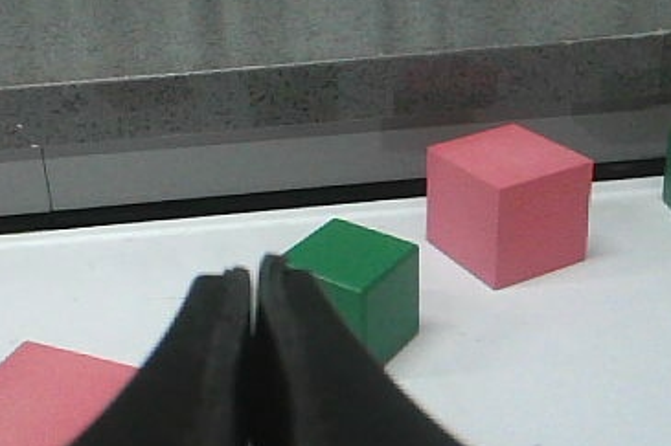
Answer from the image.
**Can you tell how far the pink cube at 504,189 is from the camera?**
around 443 millimeters

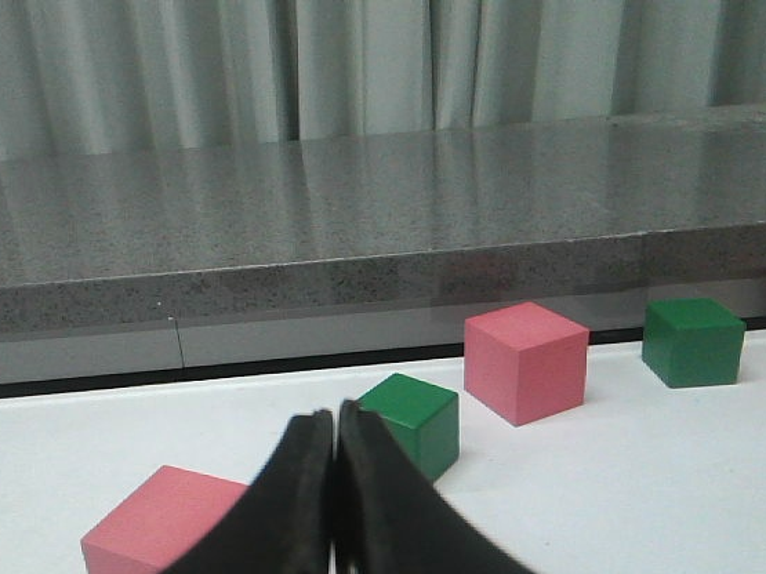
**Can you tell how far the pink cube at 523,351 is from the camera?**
around 444 millimeters

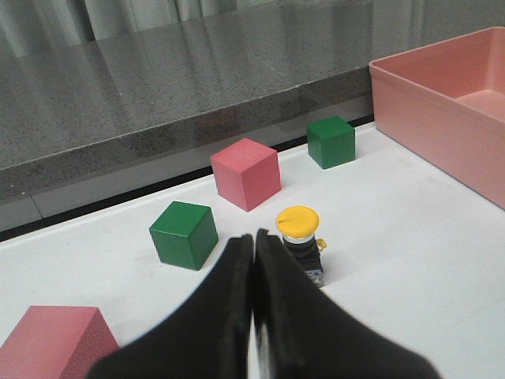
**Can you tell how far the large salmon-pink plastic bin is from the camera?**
around 424 millimeters

